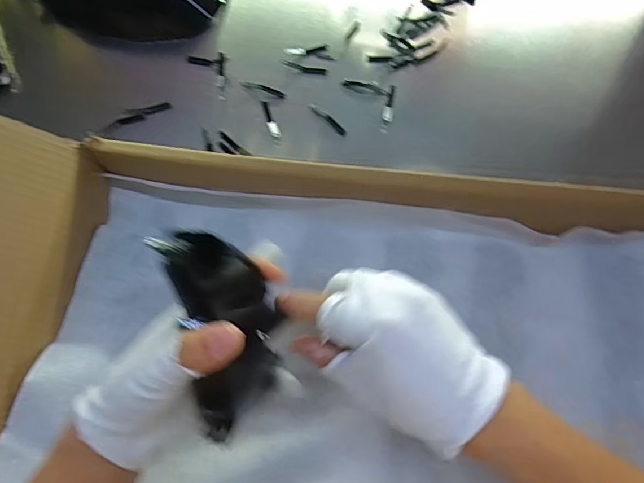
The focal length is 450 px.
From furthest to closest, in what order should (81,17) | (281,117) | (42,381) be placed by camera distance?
(81,17), (281,117), (42,381)

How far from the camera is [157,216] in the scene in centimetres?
45.8

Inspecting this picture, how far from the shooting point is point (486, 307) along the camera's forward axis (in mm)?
421

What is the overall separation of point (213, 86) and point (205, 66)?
0.029 metres

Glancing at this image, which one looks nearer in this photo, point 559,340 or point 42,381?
point 42,381

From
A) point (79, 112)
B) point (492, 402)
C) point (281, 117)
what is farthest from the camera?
point (79, 112)

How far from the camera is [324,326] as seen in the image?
262 millimetres

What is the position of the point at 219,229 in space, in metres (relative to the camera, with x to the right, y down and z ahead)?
(-0.103, -0.012, 0.444)

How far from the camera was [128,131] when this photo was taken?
1.543 feet

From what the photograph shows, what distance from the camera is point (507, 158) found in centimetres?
49.2

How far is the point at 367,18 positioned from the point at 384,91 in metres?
0.103

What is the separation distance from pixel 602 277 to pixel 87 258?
49.8 centimetres

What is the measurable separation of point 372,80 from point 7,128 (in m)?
0.361

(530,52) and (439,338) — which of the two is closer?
(439,338)

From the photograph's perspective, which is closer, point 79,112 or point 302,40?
point 302,40

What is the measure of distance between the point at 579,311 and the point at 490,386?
23.7cm

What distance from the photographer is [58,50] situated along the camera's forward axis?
683 mm

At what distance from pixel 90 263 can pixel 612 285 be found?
0.501 meters

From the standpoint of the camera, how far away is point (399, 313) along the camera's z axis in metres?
0.247

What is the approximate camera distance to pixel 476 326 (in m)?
0.414

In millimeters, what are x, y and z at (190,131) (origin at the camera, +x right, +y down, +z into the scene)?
(-141, -117, 471)

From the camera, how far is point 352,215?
471 mm

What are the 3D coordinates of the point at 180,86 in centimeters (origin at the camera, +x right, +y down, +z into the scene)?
(-16.0, -17.6, 49.7)
